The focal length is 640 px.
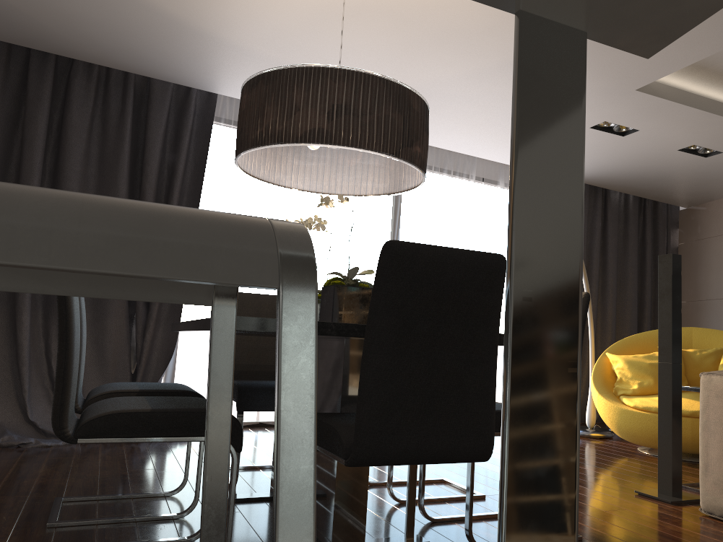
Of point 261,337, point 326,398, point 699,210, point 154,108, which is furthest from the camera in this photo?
point 699,210

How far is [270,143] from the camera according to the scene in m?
2.39

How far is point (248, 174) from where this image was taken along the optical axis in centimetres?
285

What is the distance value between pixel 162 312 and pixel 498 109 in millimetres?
2918

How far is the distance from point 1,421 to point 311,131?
10.2 ft

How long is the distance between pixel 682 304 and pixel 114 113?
6154mm

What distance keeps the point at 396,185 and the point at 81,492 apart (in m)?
1.93

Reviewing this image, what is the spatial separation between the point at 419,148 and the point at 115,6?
219 centimetres

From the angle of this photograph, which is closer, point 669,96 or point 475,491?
point 475,491

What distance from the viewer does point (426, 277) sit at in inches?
63.5

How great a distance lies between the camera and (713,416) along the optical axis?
2728 millimetres

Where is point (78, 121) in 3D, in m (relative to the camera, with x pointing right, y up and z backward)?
(-1.96, 1.04, -4.64)

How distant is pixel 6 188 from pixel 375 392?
47.8 inches

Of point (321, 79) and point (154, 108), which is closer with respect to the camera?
point (321, 79)

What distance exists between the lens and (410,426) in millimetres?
1607

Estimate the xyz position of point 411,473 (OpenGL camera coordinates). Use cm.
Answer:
(17, -68, -212)

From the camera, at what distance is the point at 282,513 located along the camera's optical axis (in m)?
0.46

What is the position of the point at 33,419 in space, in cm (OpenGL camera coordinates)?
(-205, -94, -425)

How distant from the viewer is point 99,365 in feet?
15.3

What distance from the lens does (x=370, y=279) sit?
5.83 m

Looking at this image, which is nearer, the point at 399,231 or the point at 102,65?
the point at 102,65

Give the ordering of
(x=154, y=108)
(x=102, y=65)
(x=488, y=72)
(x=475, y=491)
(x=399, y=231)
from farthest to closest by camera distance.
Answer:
(x=399, y=231)
(x=154, y=108)
(x=102, y=65)
(x=488, y=72)
(x=475, y=491)

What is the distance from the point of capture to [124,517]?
98.0 inches
